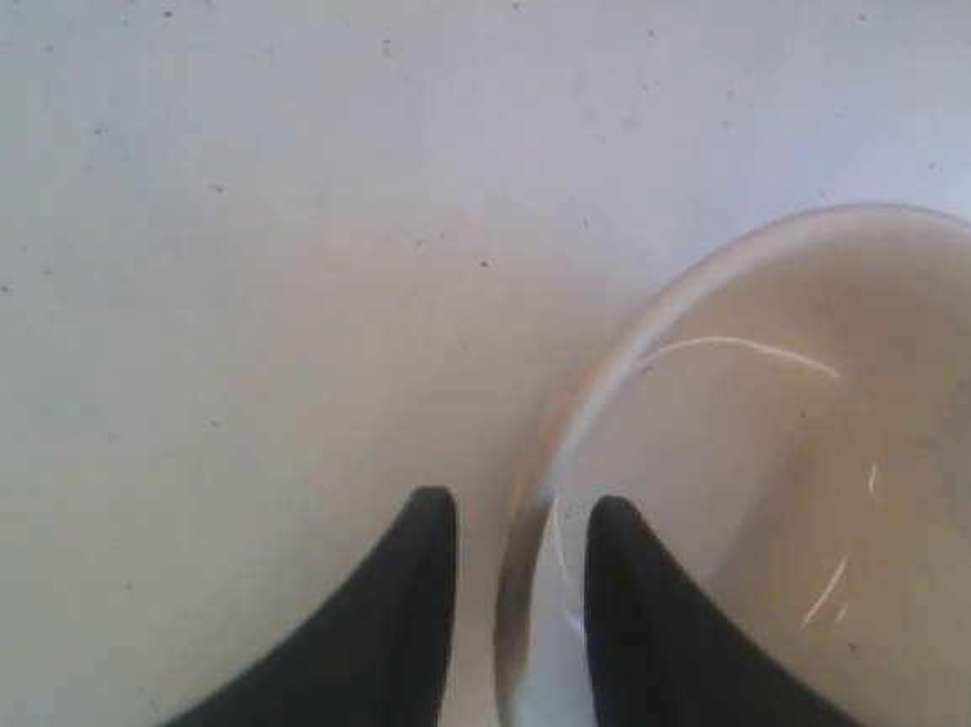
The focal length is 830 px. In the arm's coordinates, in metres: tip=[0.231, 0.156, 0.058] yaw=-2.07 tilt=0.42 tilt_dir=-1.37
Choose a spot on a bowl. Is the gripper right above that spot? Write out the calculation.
Bowl: at (842, 505)
Going straight down, the gripper lands at: (442, 496)
Error right in the picture ≈ 0.085 m
Error up in the picture ≈ -0.003 m
Picture right, in the arm's axes = (cos(yaw), sin(yaw)) = (cos(-2.07), sin(-2.07)) = (-0.479, -0.878)
Picture up, in the arm's axes = (-sin(yaw), cos(yaw)) = (0.878, -0.479)
Move = error right · picture right + error up · picture up = 0.085 · (-0.479, -0.878) + (-0.003) · (0.878, -0.479) = (-0.043, -0.073) m
Target = tip + move = (0.231, 0.156) + (-0.043, -0.073) = (0.188, 0.083) m
Length of the move = √((-0.043)² + (-0.073)²) = 0.085 m
Lined up (within 0.02 m)? 0.085 ≥ 0.02, so no
